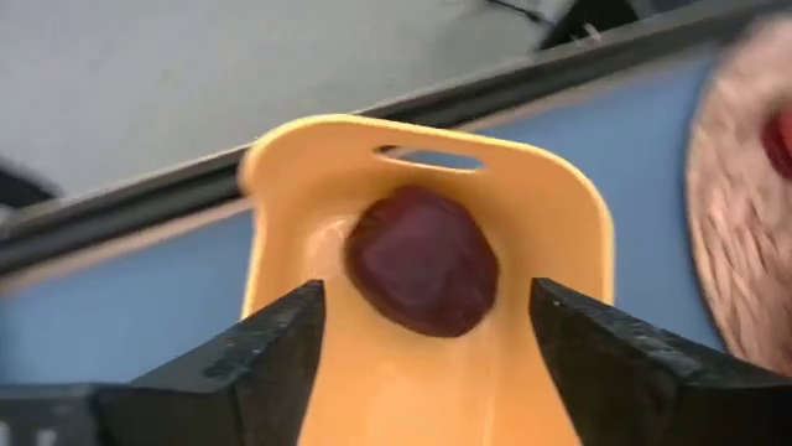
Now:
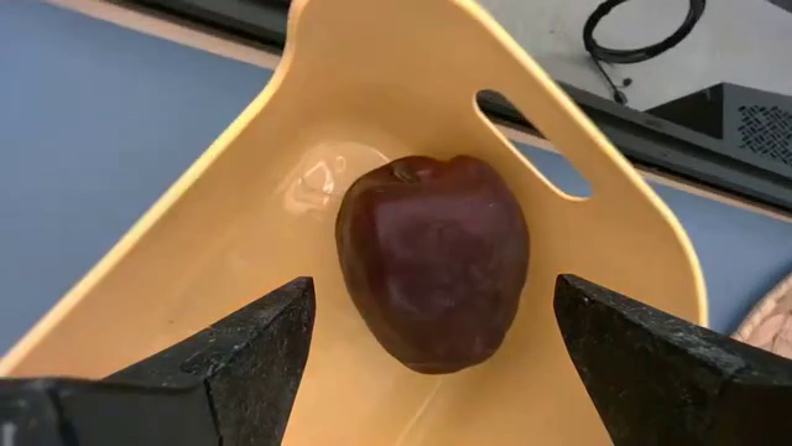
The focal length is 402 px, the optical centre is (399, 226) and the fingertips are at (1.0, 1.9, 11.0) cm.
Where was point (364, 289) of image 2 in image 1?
[389, 309]
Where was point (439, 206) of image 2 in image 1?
[396, 232]
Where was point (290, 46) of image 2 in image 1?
[258, 191]
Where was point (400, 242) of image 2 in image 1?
[385, 267]
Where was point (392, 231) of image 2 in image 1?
[377, 263]
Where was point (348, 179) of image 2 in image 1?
[341, 242]
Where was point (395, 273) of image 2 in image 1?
[394, 288]
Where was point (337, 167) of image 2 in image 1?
[330, 239]
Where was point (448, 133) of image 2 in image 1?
[378, 177]
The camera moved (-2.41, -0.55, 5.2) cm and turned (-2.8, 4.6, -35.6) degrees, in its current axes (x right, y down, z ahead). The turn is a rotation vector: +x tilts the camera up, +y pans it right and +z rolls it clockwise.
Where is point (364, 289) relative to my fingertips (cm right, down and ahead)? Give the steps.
In image 1: (389, 309)
Lens distortion: small
Corrected for the turn = (389, 309) rotated by (2.8, -4.6, 35.6) degrees = (318, 260)
Shift in x = 318 - 364 = -46 px
Pixels from centre = 318 - 399 = -81 px
Depth = (focal length · move right - pixels from centre · move ahead) / shift = (402 · (-2.41) - (-81) · 5.2) / (-46) = (-968.82 - (-421.2)) / (-46) = -547.62 / (-46) = 11.9 cm
Right of the camera = (x - centre x) · depth / focal length = (364 - 399) · 11.9 / 402 = -1.0 cm
Down from the camera = (y - centre y) · depth / focal length = (289 - 226) · 11.9 / 402 = 1.9 cm
From the fingertips = (right, down, depth) - fingertips = (-1.0, 1.9, 11.9) - (1.0, 1.9, 11.0) = (-2.0, 0.0, 0.9) cm
Between the fingers? maybe
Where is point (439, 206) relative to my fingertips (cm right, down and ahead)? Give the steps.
In image 1: (396, 232)
Lens distortion: small
Corrected for the turn = (396, 232) rotated by (2.8, -4.6, 35.6) degrees = (369, 201)
Shift in x = 369 - 439 = -70 px
Pixels from centre = 369 - 399 = -30 px
Depth = (focal length · move right - pixels from centre · move ahead) / shift = (402 · (-2.41) - (-30) · 5.2) / (-70) = (-968.82 - (-156)) / (-70) = -812.82 / (-70) = 11.6 cm
Right of the camera = (x - centre x) · depth / focal length = (439 - 399) · 11.6 / 402 = 1.2 cm
Down from the camera = (y - centre y) · depth / focal length = (206 - 226) · 11.6 / 402 = -0.6 cm
From the fingertips = (right, down, depth) - fingertips = (1.2, -0.6, 11.6) - (1.0, 1.9, 11.0) = (0.2, -2.5, 0.6) cm
Between the fingers? no
